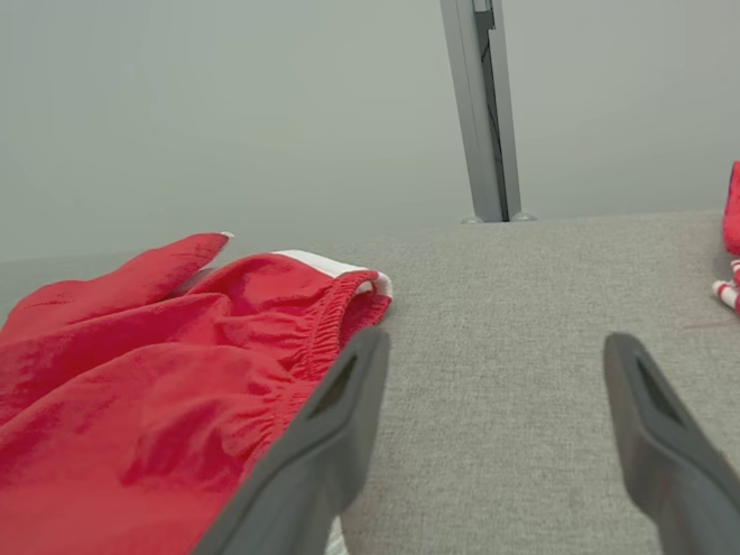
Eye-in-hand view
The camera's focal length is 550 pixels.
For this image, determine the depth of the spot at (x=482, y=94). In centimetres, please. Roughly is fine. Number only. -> 66
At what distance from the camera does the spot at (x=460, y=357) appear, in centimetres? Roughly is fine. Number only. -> 27
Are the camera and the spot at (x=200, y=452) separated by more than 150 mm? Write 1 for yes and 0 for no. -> 1
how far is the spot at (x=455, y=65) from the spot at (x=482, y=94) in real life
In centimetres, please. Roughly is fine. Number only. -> 4
